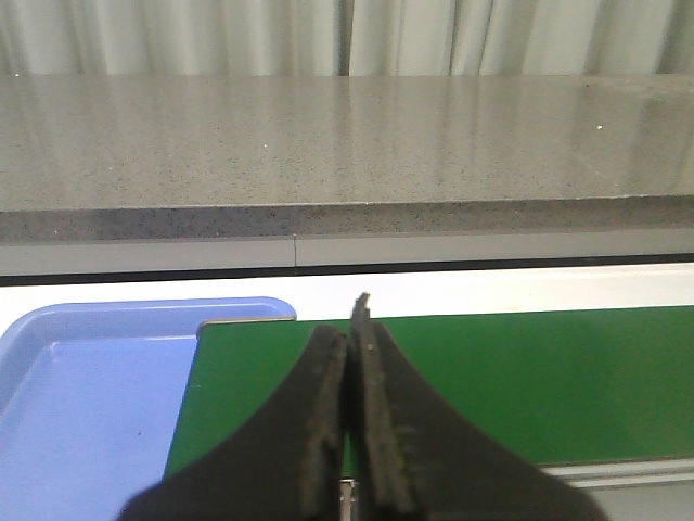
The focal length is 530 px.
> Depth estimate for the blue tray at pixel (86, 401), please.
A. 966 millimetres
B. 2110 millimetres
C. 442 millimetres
C
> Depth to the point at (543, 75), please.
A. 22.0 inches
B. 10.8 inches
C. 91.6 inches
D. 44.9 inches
D
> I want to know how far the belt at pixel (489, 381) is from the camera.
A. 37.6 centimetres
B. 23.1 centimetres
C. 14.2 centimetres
A
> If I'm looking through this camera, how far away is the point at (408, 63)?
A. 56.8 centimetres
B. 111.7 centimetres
B
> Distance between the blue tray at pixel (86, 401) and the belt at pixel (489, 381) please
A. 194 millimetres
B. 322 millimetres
B
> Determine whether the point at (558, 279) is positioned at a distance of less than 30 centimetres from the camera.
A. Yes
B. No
B
